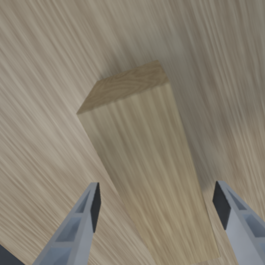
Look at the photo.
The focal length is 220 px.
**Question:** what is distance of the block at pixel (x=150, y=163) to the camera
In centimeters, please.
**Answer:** The block at pixel (x=150, y=163) sits about 11.2 cm away.

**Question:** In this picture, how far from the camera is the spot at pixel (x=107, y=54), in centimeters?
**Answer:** I'd estimate 14.5 cm.

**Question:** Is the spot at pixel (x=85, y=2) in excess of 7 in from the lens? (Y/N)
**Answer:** N

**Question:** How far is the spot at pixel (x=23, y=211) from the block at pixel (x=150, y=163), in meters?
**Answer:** Somewhere around 0.157 m.

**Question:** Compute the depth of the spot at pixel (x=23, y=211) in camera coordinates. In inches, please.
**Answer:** It's roughly 8.3 in from the lens.

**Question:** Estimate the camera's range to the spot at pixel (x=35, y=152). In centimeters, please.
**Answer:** Looks like 18.0 cm.

